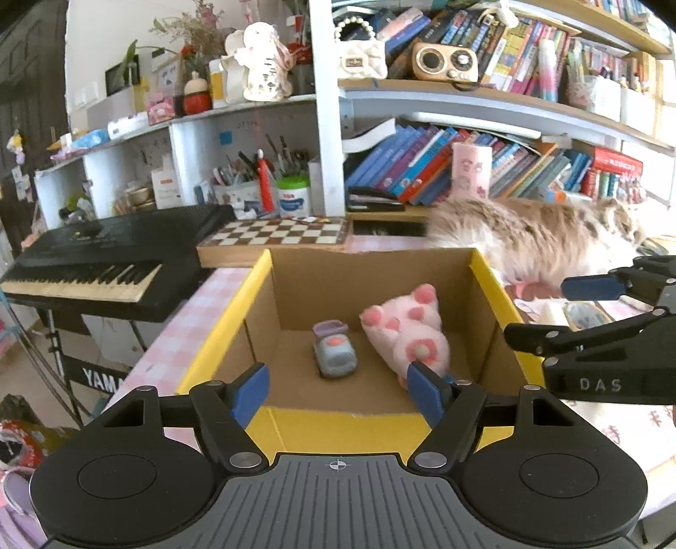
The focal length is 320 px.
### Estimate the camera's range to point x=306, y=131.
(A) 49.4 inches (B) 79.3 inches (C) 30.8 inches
C

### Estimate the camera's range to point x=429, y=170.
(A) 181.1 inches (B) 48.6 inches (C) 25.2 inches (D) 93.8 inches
C

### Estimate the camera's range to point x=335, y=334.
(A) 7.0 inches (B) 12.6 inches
B

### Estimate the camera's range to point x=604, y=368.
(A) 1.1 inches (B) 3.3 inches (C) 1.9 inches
B

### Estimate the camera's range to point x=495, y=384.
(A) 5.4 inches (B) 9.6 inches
B

